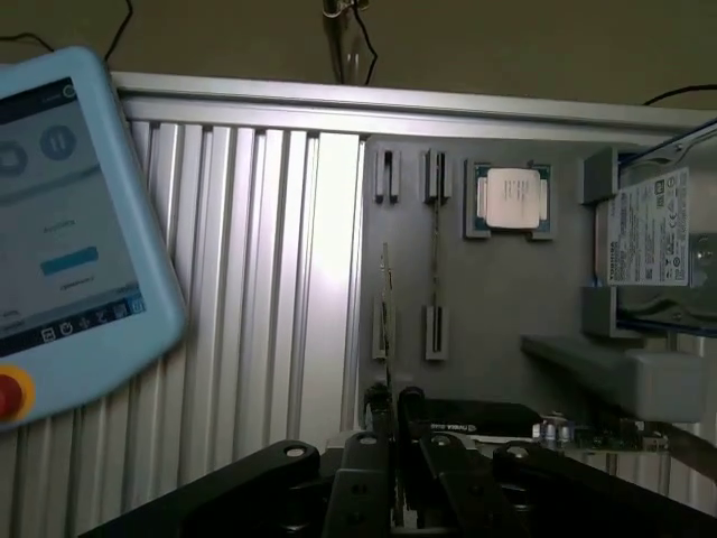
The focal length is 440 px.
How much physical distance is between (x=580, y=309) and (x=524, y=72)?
43.68 inches

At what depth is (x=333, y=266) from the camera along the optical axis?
327 millimetres

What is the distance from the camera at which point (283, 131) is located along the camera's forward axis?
13.00 inches

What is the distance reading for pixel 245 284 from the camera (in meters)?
0.327

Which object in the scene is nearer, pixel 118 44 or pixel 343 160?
pixel 343 160

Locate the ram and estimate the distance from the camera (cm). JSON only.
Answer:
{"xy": [560, 435], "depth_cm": 24.7}

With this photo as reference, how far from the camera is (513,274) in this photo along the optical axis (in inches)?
12.58

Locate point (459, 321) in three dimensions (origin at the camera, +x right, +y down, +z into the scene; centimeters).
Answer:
(7.4, 3.4, 31.8)

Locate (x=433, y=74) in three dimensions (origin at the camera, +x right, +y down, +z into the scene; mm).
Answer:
(207, -548, 1204)

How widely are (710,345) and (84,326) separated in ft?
1.467

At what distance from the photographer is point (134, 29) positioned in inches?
46.80

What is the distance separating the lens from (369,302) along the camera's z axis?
1.050 feet

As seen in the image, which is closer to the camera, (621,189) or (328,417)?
(621,189)

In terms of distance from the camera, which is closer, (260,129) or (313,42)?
(260,129)

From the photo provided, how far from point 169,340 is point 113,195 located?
101mm

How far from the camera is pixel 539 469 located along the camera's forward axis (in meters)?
0.094

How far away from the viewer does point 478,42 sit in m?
1.212

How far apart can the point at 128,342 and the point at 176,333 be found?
0.031m
